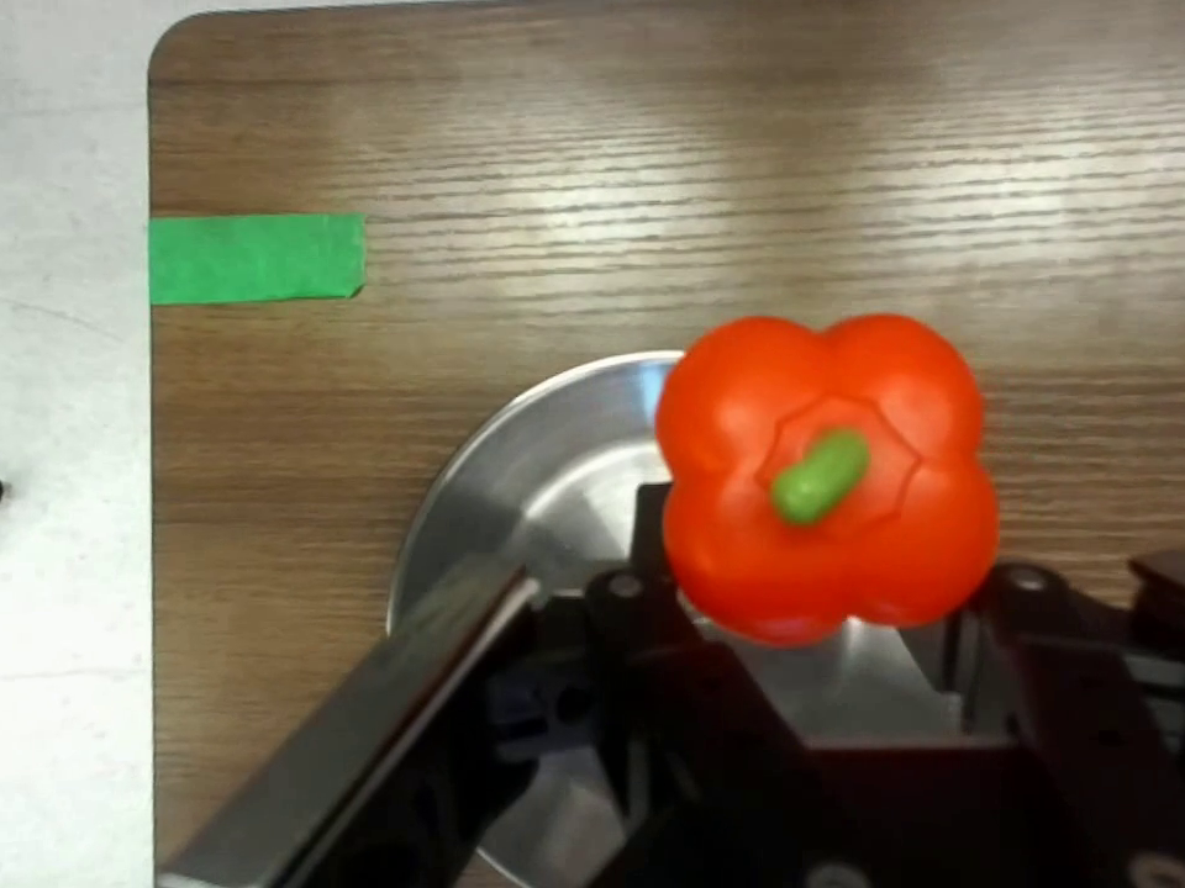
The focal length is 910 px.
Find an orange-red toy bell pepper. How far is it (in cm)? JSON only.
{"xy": [828, 544], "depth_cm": 11.4}
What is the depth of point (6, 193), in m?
0.962
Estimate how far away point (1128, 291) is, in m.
0.236
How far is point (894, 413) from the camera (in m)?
0.116
